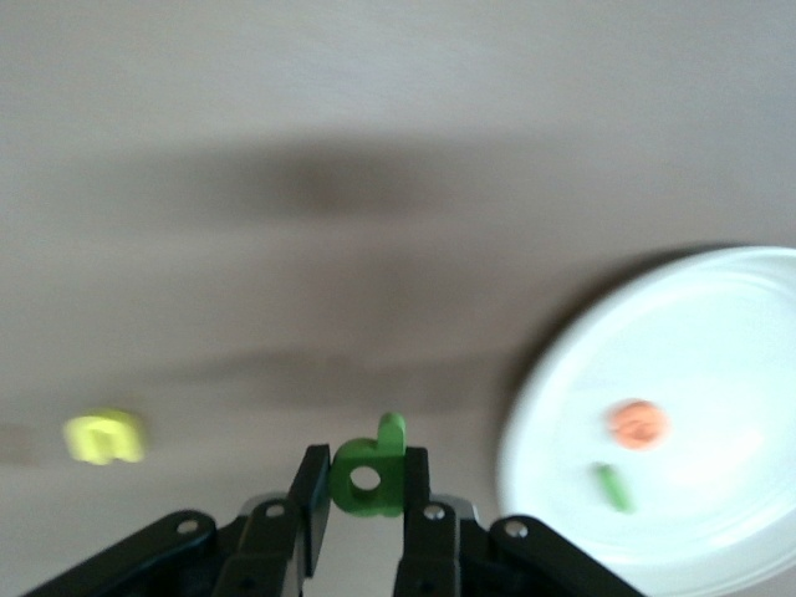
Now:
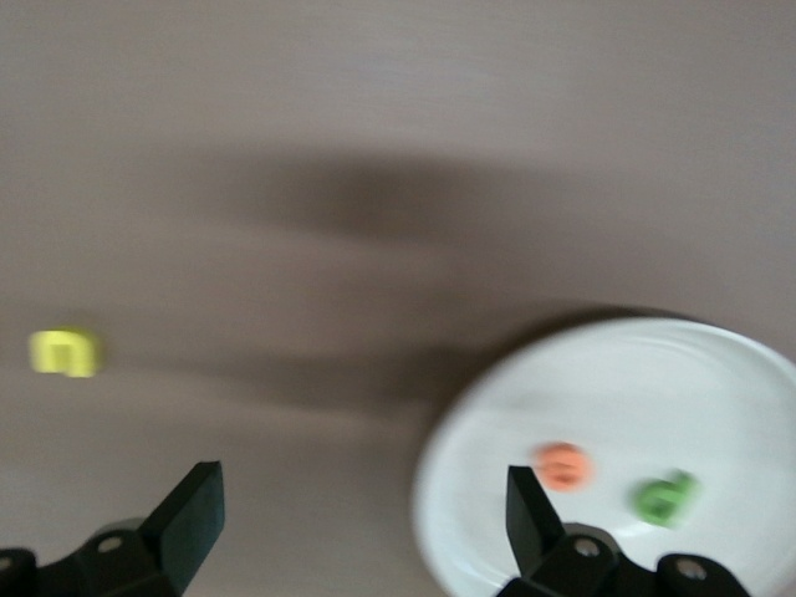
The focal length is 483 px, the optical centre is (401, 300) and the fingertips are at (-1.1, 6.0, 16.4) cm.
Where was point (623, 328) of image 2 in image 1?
[687, 268]
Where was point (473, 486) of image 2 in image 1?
[553, 465]
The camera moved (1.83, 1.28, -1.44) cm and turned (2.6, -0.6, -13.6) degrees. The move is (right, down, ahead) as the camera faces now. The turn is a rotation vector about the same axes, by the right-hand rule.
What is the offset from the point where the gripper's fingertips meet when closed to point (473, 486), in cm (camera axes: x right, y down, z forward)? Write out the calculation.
In image 1: (553, 465)
Lens distortion: small
Without the rotation = (553, 465) rotated by (-2.6, 0.6, 13.6) degrees = (515, 523)
Disparity in x = 515 - 473 = 42 px
Pixels from centre = 515 - 401 = 114 px
Depth = (focal length * move right - pixels from centre * move ahead) / disparity = (483 * 1.83 - 114 * (-1.44)) / 42 = (883.89 - (-164.16)) / 42 = 1048.05 / 42 = 25.0 cm
Right of the camera = (x - centre x) * depth / focal length = (473 - 401) * 25.0 / 483 = 3.7 cm
Down from the camera = (y - centre y) * depth / focal length = (486 - 300) * 25.0 / 483 = 9.6 cm
From the fingertips = (right, down, depth) - fingertips = (3.7, 9.6, 25.0) - (-1.1, 6.0, 16.4) = (4.8, 3.6, 8.6) cm
Between the fingers? no
